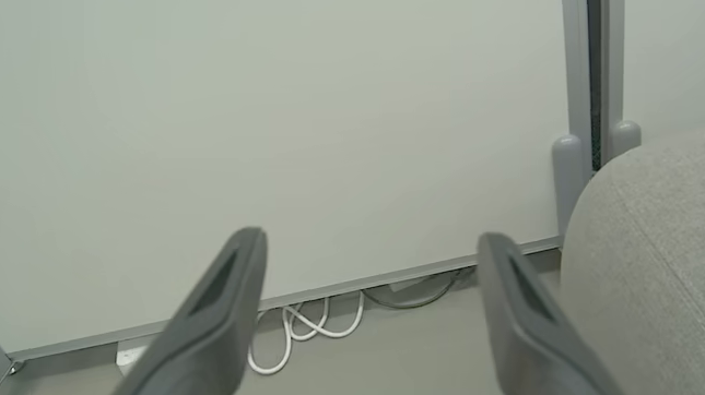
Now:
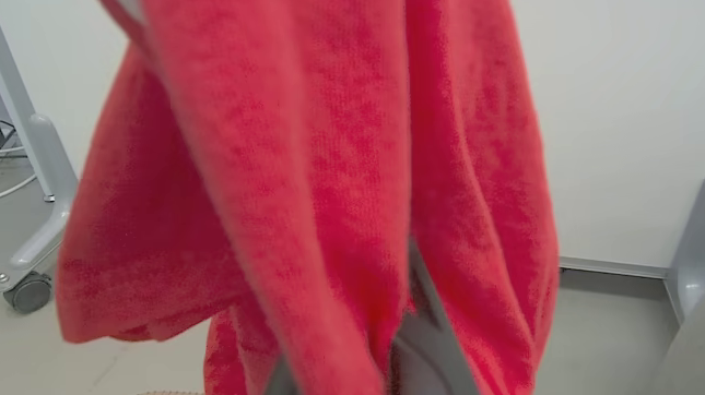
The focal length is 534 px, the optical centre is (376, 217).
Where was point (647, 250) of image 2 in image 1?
[532, 225]
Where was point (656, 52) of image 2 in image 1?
[467, 57]
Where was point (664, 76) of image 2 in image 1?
[482, 74]
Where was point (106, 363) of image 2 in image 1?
out of view
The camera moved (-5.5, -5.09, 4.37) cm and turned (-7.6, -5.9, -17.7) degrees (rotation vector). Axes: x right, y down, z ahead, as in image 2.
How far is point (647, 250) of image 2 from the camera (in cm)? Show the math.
Match in image 1: (532, 225)
Lens distortion: small
With the camera's turn undone = (532, 225) rotated by (7.6, 5.9, 17.7) degrees = (594, 212)
Shift in x = 594 − 647 = -53 px
Pixels from centre = 594 − 376 = 218 px
Depth = (focal length × move right − pixels from centre × move ahead) / shift = (534 × (-5.5) − 218 × 4.37) / (-53) = (-2937 − 952.66) / (-53) = -3889.66 / (-53) = 73.4 cm
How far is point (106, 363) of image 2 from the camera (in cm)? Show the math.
Match in image 1: out of view, so can't triangulate
Depth by eye ≈ 72.3 cm
